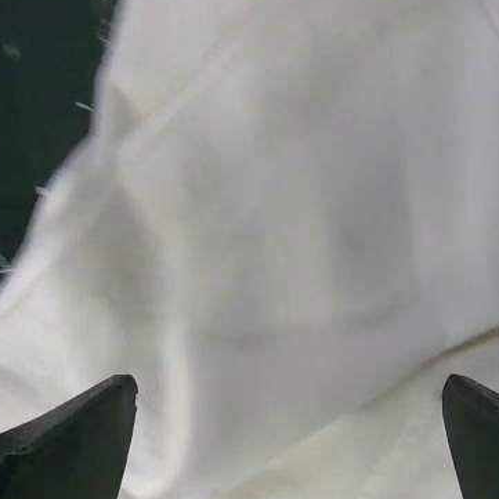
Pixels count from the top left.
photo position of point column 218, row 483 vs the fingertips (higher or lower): Lower
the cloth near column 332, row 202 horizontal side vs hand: Right
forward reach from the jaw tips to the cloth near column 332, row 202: 6 cm
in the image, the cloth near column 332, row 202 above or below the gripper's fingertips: Above
